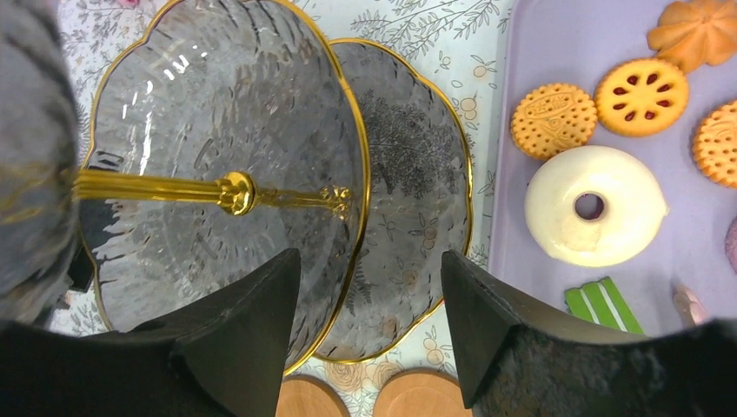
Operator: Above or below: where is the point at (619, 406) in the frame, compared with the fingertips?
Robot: below
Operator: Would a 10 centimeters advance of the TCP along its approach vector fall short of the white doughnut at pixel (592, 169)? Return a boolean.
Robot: false
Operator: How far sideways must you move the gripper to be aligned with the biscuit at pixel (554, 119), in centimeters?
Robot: right 11.3
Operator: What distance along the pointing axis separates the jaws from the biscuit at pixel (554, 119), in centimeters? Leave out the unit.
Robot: 11.1
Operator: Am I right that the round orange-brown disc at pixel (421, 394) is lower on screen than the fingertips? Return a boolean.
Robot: true
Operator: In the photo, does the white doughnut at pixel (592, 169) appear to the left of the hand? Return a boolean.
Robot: false
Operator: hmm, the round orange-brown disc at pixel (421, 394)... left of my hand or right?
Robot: right
